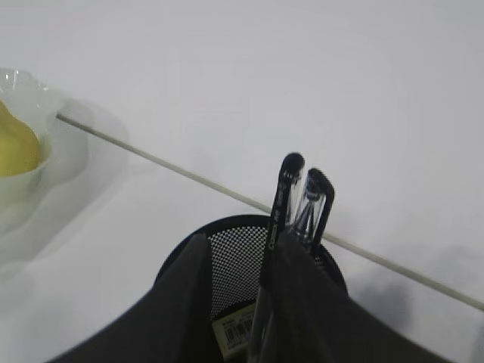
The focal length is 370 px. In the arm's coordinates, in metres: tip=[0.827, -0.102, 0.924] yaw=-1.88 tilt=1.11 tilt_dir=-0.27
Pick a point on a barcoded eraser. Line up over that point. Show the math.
Barcoded eraser: at (237, 330)
Where the gripper would land: (252, 334)
Error right in the image ~ -0.008 m
Error up in the image ~ 0.002 m
Image right, in the arm's axes = (cos(yaw), sin(yaw)) = (cos(-1.88), sin(-1.88)) = (-0.304, -0.953)
Image up, in the arm's axes = (-sin(yaw), cos(yaw)) = (0.953, -0.304)
Move = error right * image right + error up * image up = -0.008 * (-0.304, -0.953) + 0.002 * (0.953, -0.304) = (0.004, 0.007) m
New position = tip + move = (0.827, -0.102) + (0.004, 0.007) = (0.831, -0.095) m
Distance to move = sqrt(0.004**2 + 0.007**2) = 0.008 m
Lined up to begin with (within 0.02 m)? 0.008 < 0.02, so yes
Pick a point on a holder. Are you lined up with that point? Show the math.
Holder: at (227, 221)
Where the gripper would land: (252, 334)
Error right in the image ~ -0.008 m
Error up in the image ~ 0.036 m
Image right, in the arm's axes = (cos(yaw), sin(yaw)) = (cos(-1.88), sin(-1.88)) = (-0.304, -0.953)
Image up, in the arm's axes = (-sin(yaw), cos(yaw)) = (0.953, -0.304)
Move = error right * image right + error up * image up = -0.008 * (-0.304, -0.953) + 0.036 * (0.953, -0.304) = (0.037, -0.003) m
New position = tip + move = (0.827, -0.102) + (0.037, -0.003) = (0.864, -0.105) m
Distance to move = sqrt(0.037**2 + (-0.003)**2) = 0.037 m
Lined up (within 0.02 m)? 0.037 >= 0.02, so no
